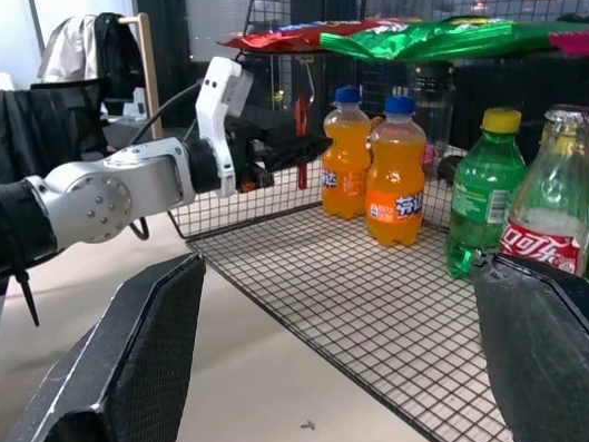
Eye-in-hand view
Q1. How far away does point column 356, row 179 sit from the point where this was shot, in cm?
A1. 52.5 cm

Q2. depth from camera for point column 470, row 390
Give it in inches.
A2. 11.0 in

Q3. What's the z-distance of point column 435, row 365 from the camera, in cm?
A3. 30.3 cm

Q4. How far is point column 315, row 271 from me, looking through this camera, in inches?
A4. 16.9 in

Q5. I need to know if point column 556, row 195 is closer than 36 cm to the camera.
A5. yes

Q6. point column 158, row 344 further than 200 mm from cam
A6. no

